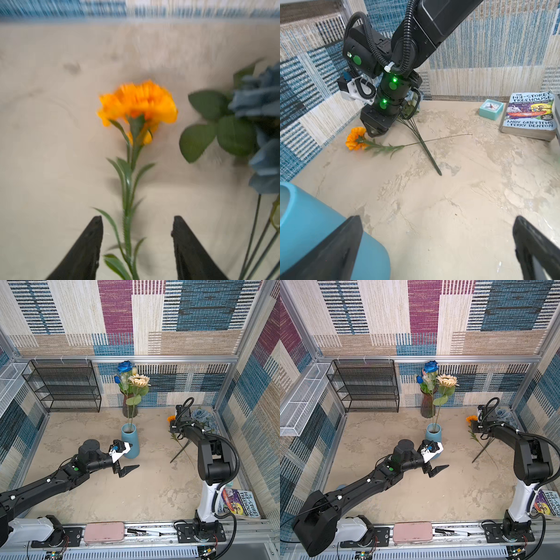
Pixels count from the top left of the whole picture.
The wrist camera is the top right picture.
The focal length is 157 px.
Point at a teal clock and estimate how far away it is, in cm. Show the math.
Location: (491, 109)
Edge pixels: (481, 106), (501, 112)
Size in the image = sqrt((501 - 481)**2 + (112 - 106)**2) = 21 px
Real size ~ 6.8 cm
Depth = focal length * real size / size in the image = 157 * 6.8 / 21 = 50.8 cm
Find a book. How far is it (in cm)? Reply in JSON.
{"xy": [531, 113], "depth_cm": 47.3}
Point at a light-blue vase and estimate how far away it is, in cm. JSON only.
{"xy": [293, 230], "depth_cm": 12.8}
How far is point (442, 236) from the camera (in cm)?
29.4
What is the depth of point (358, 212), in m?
0.354
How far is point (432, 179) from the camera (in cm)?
38.7
